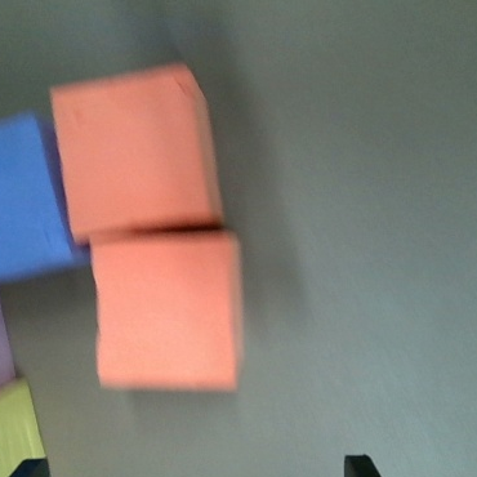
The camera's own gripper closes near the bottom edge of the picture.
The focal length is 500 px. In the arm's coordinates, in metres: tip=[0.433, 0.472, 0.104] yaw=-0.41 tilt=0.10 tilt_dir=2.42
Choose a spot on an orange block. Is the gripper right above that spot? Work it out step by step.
Orange block: at (132, 130)
Where the gripper would land: (228, 374)
Offset right in the image ≈ -0.032 m
Offset up in the image ≈ 0.117 m
Image right, in the arm's axes = (cos(yaw), sin(yaw)) = (cos(-0.41), sin(-0.41)) = (0.917, -0.399)
Image up, in the arm's axes = (-sin(yaw), cos(yaw)) = (0.399, 0.917)
Move = offset right * image right + offset up * image up = -0.032 * (0.917, -0.399) + 0.117 * (0.399, 0.917) = (0.017, 0.120) m
New position = tip + move = (0.433, 0.472) + (0.017, 0.120) = (0.450, 0.592) m
Distance to move = sqrt(0.017^2 + 0.120^2) = 0.121 m
Lined up (within 0.02 m)? 0.121 >= 0.02, so no
